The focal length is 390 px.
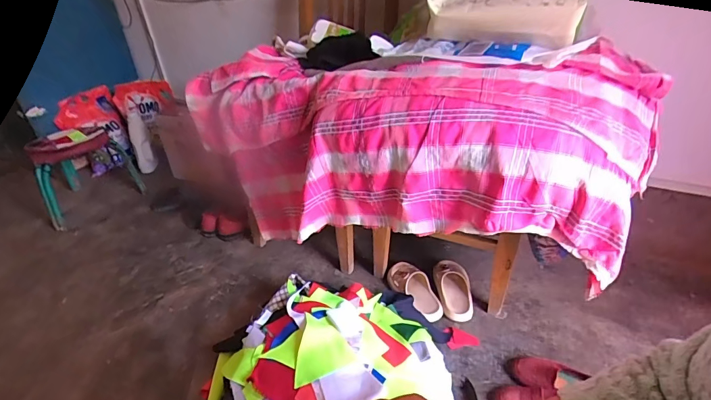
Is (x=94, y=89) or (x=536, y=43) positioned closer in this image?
(x=536, y=43)

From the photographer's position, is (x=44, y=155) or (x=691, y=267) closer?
(x=691, y=267)

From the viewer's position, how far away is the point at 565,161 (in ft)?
2.283

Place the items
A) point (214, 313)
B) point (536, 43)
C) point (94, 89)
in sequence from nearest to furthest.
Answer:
point (536, 43) → point (214, 313) → point (94, 89)

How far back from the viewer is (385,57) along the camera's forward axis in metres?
0.919

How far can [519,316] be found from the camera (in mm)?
1057

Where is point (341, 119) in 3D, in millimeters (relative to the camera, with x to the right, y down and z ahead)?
(-31, -179, 868)

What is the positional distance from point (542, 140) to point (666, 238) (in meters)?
0.777

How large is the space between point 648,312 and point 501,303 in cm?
39.2

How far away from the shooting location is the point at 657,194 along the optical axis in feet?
3.730

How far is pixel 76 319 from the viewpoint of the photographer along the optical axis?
3.697 ft

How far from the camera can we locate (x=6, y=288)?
1.198 m

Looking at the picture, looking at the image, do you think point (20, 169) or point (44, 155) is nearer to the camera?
point (44, 155)

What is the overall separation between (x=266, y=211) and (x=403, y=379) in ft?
2.093

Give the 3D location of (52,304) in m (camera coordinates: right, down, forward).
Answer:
(-0.896, 0.309, 1.155)

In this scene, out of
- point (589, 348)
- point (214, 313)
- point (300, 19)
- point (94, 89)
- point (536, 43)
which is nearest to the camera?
point (536, 43)

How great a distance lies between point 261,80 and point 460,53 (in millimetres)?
518

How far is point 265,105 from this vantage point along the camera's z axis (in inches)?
40.46

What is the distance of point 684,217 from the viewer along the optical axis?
45.04 inches

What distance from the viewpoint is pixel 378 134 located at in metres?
0.832

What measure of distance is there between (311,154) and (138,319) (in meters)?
0.694

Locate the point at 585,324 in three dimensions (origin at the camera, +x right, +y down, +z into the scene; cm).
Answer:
(60.6, 32.8, 102.9)

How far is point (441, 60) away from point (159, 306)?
3.366 ft
